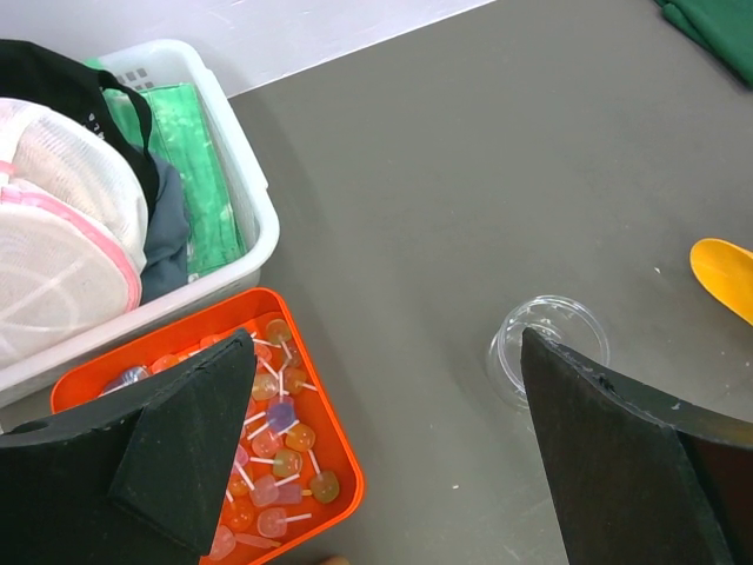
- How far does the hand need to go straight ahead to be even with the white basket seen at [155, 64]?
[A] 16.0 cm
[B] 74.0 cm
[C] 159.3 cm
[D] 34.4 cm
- [D]
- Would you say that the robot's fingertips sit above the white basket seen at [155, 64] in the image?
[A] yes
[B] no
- [B]
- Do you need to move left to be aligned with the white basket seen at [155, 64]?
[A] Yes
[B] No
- [A]
